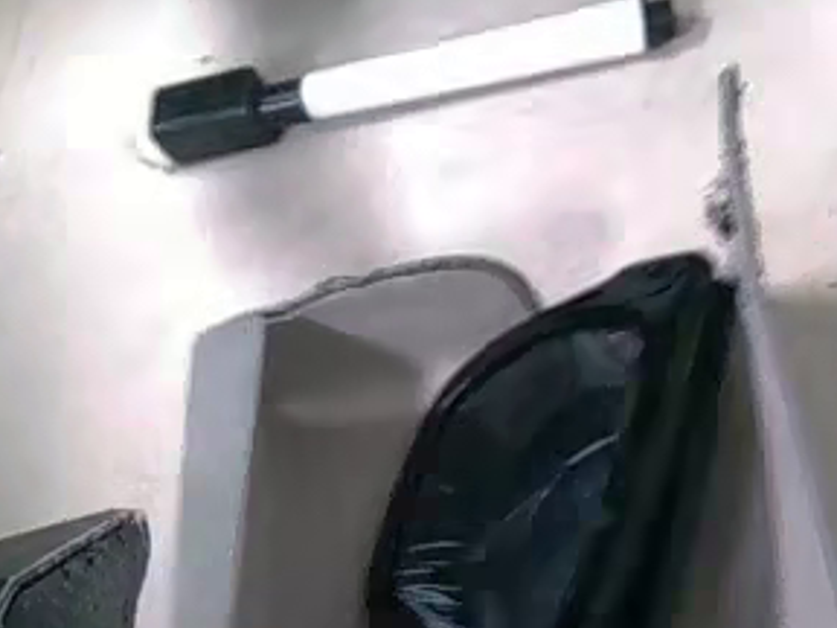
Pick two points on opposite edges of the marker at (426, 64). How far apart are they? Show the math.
Actual span ≈ 10.3 cm
Edge pixels: (148, 131), (671, 7)
Apparent span = √((671 − 148)² + (131 − 7)²) = 537 px
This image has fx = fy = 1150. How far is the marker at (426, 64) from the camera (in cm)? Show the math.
Depth = focal length × actual span ÷ apparent span = 1150 × 10.3 ÷ 537 = 22.1 cm
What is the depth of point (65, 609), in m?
0.082
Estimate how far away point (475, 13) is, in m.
0.219
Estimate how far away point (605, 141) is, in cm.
19.6
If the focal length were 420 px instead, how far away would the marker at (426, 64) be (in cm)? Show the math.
Depth = focal length × actual span ÷ apparent span = 420 × 10.3 ÷ 537 = 8.1 cm
